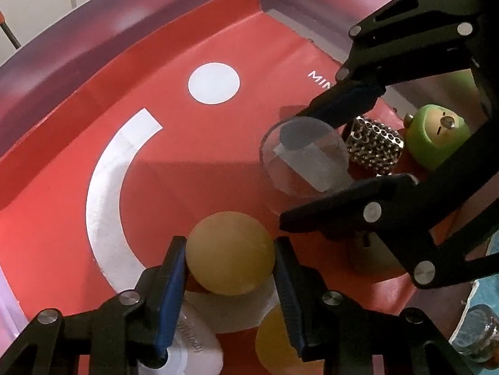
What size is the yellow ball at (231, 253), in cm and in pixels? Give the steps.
Physical size ≈ 3.6 cm
Edge pixels: (185, 253), (274, 253)
Size in the image = 274 - 185 = 89 px
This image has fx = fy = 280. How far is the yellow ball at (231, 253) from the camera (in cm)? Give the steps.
Depth = focal length * physical size / size in the image = 280 * 3.6 / 89 = 11.3 cm
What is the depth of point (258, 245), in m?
0.11
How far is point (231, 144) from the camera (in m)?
0.15
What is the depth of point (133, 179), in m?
0.14
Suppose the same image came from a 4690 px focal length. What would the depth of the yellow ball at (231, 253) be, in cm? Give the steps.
Depth = focal length * physical size / size in the image = 4690 * 3.6 / 89 = 189.7 cm
